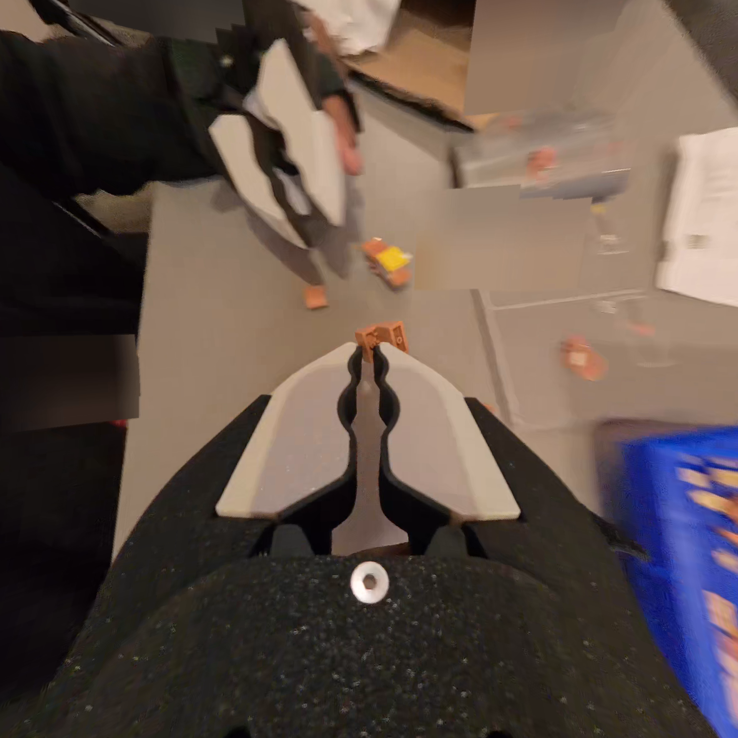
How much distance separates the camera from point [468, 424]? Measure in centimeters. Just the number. 8.6
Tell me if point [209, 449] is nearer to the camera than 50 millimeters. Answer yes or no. No.
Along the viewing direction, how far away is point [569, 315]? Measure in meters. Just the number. 0.240
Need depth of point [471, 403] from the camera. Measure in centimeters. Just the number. 9.3
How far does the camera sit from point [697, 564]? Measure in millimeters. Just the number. 146
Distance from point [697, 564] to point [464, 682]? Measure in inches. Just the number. 7.2
